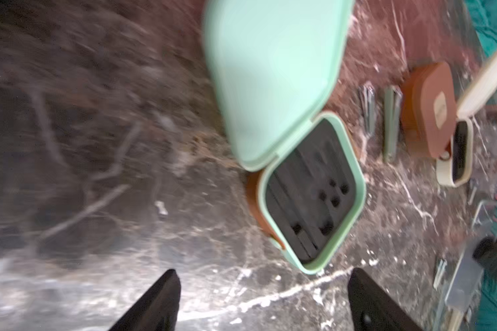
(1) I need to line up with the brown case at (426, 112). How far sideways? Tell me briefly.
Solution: I'd say 20.7 cm to the right.
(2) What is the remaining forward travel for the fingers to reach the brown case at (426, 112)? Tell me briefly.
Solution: 21.0 cm in the pointing direction.
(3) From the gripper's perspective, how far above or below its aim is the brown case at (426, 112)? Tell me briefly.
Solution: Around 0.6 cm up, I think.
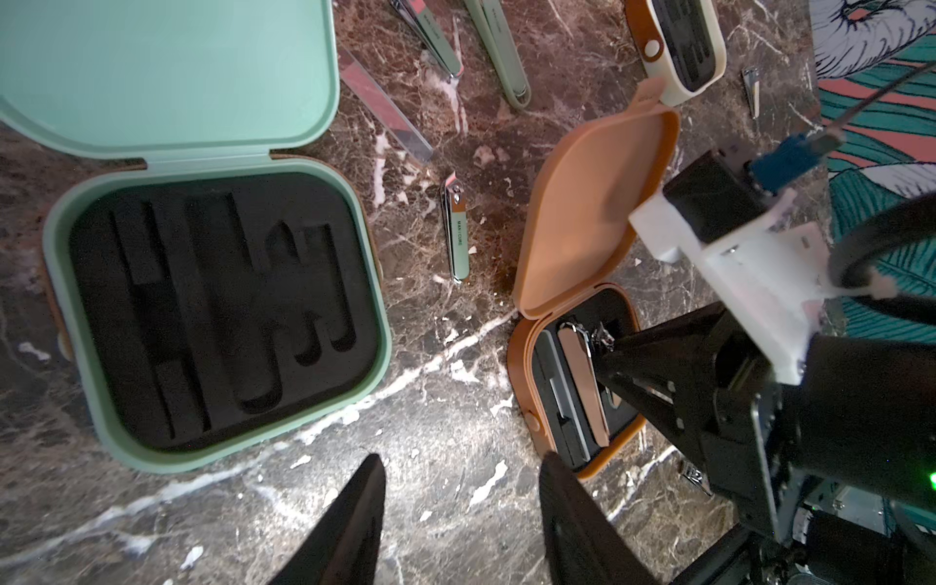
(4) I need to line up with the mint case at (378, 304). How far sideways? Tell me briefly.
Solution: I'd say 4.0 cm to the left.
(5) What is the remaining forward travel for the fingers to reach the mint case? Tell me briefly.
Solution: 7.7 cm in the pointing direction.
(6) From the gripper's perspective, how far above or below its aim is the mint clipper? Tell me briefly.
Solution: Around 2.6 cm up, I think.
